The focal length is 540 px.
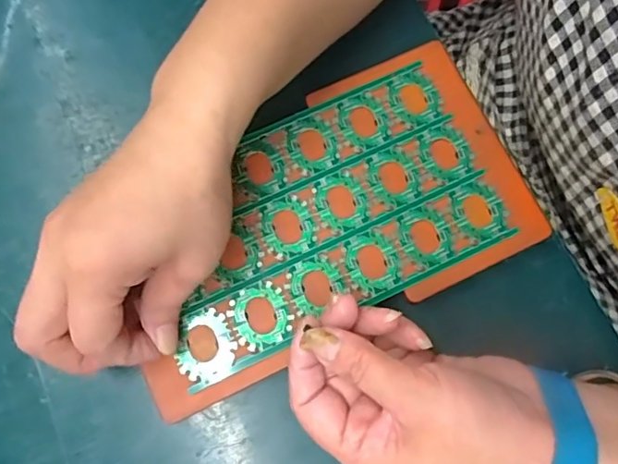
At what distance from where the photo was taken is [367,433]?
0.242m

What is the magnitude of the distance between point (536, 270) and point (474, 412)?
13.0cm

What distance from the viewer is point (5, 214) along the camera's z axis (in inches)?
12.67

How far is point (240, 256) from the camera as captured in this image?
30.4 cm

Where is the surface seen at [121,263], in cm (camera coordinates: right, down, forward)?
(-7.8, 1.3, 22.9)

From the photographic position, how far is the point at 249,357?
290mm

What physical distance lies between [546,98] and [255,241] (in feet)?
0.552

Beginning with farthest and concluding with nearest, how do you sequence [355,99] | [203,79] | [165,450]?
[355,99] > [165,450] > [203,79]

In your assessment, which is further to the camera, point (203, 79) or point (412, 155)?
point (412, 155)

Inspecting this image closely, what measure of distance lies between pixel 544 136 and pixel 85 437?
0.290 m

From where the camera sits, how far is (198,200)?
244 mm

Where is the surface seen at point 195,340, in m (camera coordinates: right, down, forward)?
(-0.061, 0.058, 0.293)

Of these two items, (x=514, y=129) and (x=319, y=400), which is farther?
(x=514, y=129)

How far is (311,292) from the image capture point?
29.9cm

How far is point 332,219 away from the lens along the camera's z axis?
30.8 centimetres

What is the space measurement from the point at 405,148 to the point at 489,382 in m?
0.144

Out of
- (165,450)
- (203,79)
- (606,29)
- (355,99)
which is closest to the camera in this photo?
(606,29)

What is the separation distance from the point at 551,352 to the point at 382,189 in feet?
0.443

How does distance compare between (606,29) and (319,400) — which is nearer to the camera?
(606,29)

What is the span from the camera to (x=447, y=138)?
31.9 cm

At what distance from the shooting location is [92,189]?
240 mm

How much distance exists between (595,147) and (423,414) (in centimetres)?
13.6

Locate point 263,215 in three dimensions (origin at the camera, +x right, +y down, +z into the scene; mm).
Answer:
(-26, -9, 310)
